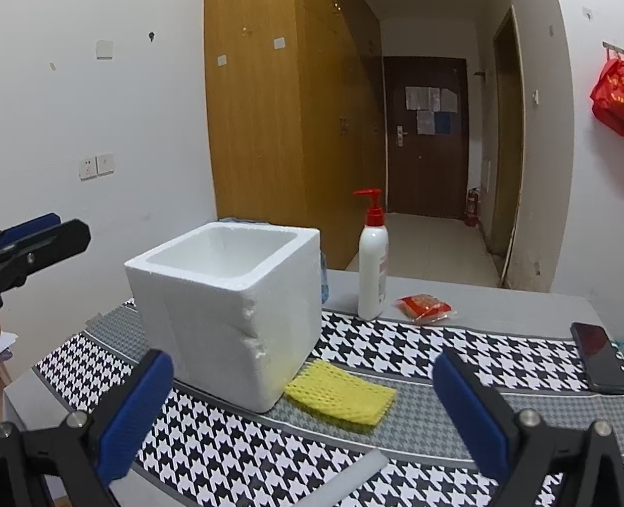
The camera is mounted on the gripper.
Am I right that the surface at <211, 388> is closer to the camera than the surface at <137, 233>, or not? Yes.
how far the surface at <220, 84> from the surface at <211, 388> 1.62 meters.
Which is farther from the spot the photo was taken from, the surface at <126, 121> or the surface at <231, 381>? The surface at <126, 121>.
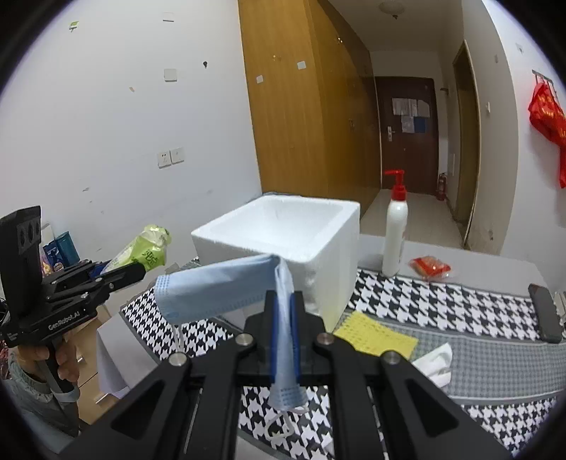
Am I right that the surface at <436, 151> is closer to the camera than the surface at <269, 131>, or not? No.
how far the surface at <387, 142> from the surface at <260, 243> 3.71 meters.
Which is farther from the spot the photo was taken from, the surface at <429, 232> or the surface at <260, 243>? The surface at <429, 232>.
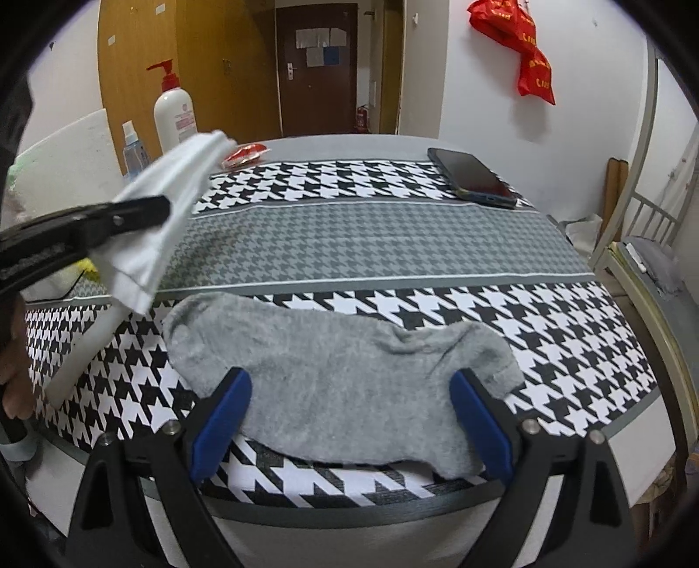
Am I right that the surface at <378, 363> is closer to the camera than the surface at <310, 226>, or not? Yes.
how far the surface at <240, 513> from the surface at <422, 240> 0.20 meters.
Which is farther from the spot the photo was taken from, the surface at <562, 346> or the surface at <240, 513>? The surface at <562, 346>.
